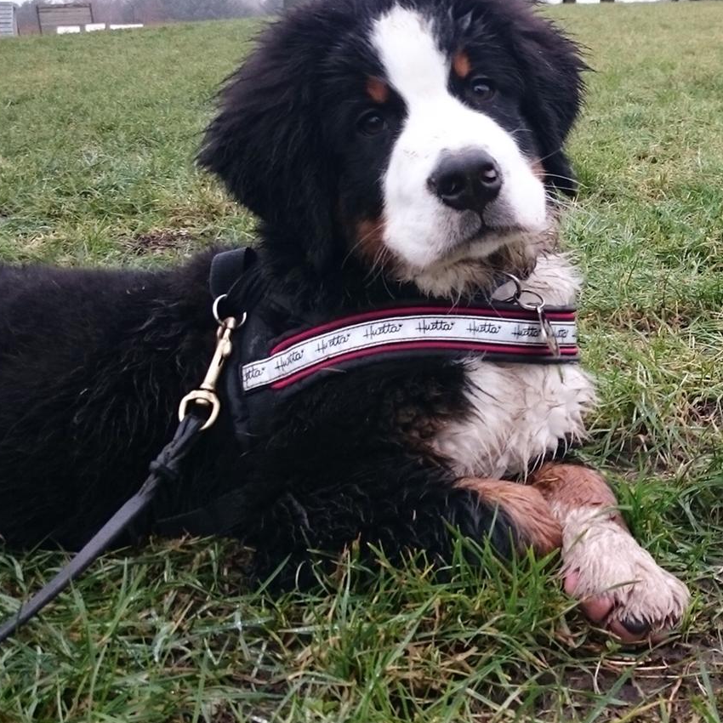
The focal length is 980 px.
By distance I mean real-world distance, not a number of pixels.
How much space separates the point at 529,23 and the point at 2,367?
1.64m

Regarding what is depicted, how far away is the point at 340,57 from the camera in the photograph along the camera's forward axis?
7.73 feet

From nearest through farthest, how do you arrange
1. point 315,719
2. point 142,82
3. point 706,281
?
1. point 315,719
2. point 706,281
3. point 142,82

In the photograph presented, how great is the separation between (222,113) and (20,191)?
11.7ft

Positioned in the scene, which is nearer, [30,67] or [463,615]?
[463,615]

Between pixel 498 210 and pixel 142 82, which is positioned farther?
pixel 142 82

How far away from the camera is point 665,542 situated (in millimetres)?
2245

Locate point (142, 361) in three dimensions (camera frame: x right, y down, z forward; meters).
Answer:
(-0.54, 0.00, 2.43)

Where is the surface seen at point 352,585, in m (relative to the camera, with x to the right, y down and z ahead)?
(-0.02, 0.47, 2.09)

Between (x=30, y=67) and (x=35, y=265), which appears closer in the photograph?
(x=35, y=265)

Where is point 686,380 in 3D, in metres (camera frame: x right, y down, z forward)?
(0.96, 0.06, 2.94)

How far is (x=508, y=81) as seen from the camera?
249 cm

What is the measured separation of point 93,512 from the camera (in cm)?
240

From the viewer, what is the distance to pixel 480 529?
207cm

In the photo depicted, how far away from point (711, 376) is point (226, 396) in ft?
4.99

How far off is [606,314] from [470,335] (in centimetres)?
147

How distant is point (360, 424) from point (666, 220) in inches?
109

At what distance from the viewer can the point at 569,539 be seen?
2154 mm

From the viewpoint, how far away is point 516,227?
226cm

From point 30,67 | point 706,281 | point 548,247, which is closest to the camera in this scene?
point 548,247

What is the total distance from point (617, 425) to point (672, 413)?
159 mm

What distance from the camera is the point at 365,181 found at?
7.70ft

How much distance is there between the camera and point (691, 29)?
15.5 metres
